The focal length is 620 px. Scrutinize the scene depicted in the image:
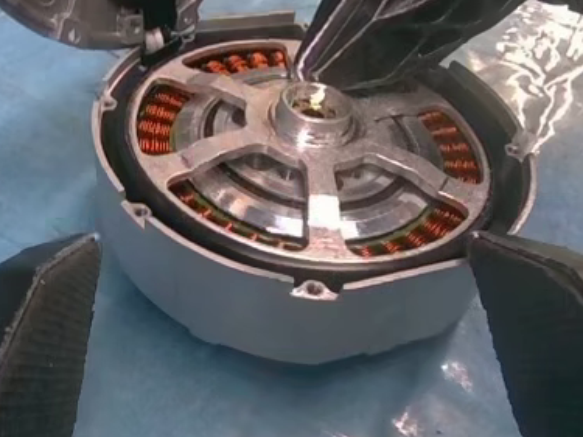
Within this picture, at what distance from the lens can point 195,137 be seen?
12.6 centimetres

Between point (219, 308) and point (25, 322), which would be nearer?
point (25, 322)

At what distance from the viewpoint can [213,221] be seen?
0.366 feet

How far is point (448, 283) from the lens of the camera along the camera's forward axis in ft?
0.375

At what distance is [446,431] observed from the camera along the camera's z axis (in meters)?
0.123

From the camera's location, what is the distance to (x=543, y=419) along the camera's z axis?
0.086 meters

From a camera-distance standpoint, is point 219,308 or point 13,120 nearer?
point 219,308

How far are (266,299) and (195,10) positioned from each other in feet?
0.266

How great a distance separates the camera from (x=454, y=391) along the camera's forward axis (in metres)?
0.130

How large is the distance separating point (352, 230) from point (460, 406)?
0.044 meters

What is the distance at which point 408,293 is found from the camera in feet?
0.358

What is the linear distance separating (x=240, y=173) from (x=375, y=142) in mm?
29

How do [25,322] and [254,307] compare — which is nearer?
[25,322]

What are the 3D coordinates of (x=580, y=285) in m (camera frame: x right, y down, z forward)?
(0.035, 0.008, 0.078)

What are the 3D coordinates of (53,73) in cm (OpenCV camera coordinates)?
(-7.4, -4.5, 18.4)

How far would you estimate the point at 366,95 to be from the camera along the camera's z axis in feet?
0.463

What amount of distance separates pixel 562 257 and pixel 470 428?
0.174ft
